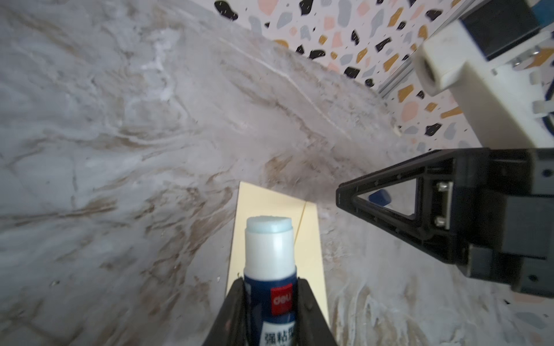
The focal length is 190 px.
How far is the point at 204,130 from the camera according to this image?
0.765 feet

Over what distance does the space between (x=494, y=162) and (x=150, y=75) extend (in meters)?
0.316

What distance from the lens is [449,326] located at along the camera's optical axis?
28.9cm

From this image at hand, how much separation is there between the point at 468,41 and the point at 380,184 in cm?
8.9

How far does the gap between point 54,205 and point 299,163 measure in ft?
0.824

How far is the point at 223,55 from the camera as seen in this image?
1.061 feet

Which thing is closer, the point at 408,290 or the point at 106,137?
the point at 106,137

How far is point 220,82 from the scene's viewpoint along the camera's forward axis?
288 mm

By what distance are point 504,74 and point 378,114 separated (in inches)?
19.78

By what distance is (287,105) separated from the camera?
1.135ft

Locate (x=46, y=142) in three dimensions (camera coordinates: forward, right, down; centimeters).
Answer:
(15.4, -18.0, -3.0)

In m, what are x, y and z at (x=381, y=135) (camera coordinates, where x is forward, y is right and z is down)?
(0.499, 0.280, -0.114)

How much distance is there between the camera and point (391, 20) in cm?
49.9

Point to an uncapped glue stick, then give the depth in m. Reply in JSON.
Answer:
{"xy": [268, 245], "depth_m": 0.083}

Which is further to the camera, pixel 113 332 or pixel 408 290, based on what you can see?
pixel 408 290

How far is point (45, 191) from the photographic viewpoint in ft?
0.460

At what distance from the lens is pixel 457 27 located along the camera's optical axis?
4.43 inches

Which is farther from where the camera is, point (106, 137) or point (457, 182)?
point (106, 137)
